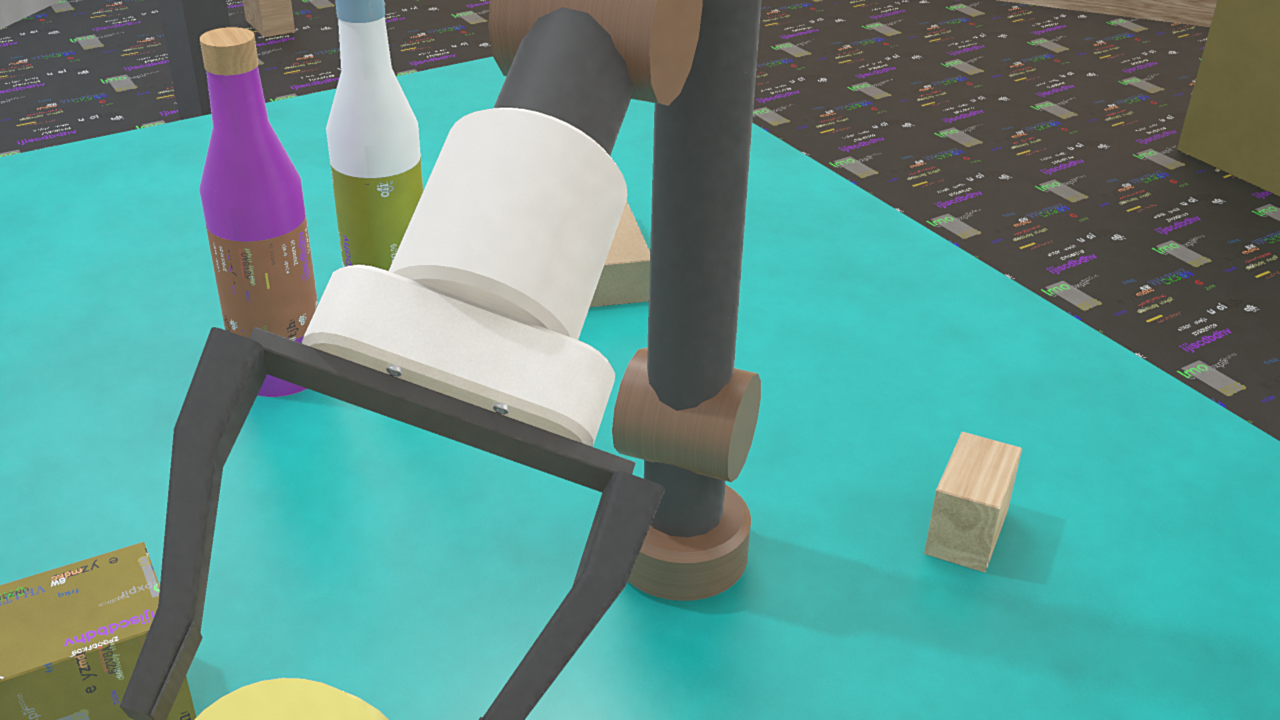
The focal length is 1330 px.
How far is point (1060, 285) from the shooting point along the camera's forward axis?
2.383m

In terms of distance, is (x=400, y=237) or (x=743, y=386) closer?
(x=743, y=386)

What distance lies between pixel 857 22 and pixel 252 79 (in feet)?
9.612

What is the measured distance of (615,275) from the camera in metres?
0.947

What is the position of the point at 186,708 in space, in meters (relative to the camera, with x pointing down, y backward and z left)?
(0.164, -0.623, 0.213)

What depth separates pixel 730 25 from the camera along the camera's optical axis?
1.797 feet

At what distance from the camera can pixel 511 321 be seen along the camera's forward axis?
1.339ft

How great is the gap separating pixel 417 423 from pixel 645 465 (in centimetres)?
29.3

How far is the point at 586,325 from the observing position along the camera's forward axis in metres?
0.938

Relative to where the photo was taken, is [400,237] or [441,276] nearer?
[441,276]

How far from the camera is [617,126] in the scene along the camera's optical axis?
0.462 m

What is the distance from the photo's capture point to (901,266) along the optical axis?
1017 millimetres

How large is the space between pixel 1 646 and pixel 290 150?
660mm

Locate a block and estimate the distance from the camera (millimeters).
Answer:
[972, 501], 715 millimeters

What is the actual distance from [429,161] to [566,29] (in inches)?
28.07

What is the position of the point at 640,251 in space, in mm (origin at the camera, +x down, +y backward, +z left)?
(-78, -956, 0)

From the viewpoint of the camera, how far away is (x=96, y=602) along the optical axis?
1.981 feet

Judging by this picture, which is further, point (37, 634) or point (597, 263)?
point (37, 634)
